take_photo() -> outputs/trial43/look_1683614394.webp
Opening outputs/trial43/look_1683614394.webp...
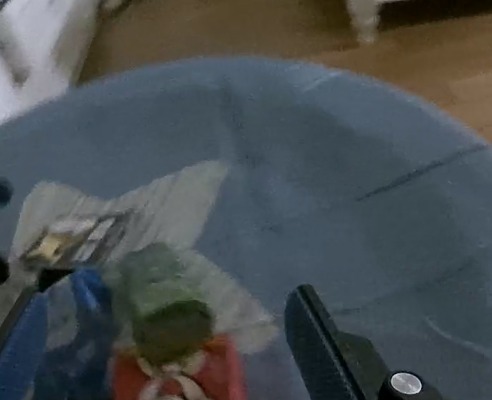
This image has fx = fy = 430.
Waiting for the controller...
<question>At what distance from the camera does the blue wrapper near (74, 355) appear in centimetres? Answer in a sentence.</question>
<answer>The depth is 17.3 cm.</answer>
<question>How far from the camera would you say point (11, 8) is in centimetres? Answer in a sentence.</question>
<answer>The camera is 97.3 cm from point (11, 8).</answer>
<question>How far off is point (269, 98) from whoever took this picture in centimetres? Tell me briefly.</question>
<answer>Somewhere near 32.0 cm.</answer>
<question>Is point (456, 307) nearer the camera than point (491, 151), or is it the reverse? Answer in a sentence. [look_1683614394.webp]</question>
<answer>That would be point (456, 307).</answer>
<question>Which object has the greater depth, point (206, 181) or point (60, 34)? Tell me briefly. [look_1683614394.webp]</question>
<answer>Point (60, 34), I'd say.</answer>
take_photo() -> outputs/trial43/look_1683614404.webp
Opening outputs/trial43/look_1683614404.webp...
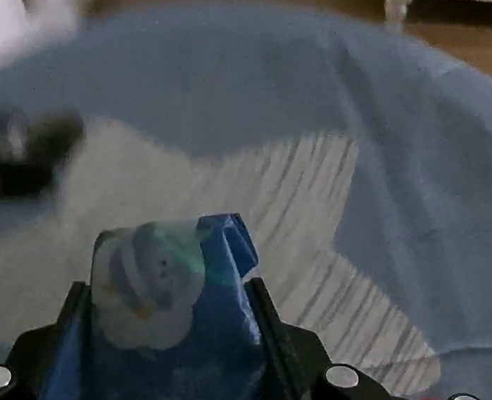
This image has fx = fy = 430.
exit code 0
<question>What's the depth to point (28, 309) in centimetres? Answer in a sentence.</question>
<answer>It's about 16.8 cm away.</answer>
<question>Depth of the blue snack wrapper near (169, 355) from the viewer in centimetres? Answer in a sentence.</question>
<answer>It's 9.4 cm away.</answer>
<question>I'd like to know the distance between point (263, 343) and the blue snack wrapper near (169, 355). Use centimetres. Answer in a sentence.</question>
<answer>It's about 2.2 cm.</answer>
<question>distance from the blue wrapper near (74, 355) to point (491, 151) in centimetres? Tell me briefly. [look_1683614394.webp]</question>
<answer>~25.5 cm</answer>
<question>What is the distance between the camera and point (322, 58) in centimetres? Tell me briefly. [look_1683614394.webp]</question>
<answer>About 146.4 cm.</answer>
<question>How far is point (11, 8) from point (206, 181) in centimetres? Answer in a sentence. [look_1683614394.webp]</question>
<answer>My estimate is 104.3 cm.</answer>
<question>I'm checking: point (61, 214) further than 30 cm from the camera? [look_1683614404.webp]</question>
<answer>No</answer>
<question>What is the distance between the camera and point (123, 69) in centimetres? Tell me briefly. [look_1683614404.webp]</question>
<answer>Roughly 27.1 cm from the viewpoint.</answer>
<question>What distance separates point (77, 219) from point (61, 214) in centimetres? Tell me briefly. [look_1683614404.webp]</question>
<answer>Just about 1.0 cm.</answer>
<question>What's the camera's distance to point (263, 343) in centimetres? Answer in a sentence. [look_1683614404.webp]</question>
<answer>It's about 9.7 cm away.</answer>
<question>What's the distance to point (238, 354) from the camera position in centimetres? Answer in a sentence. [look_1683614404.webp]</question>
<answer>I'd say 9.4 cm.</answer>
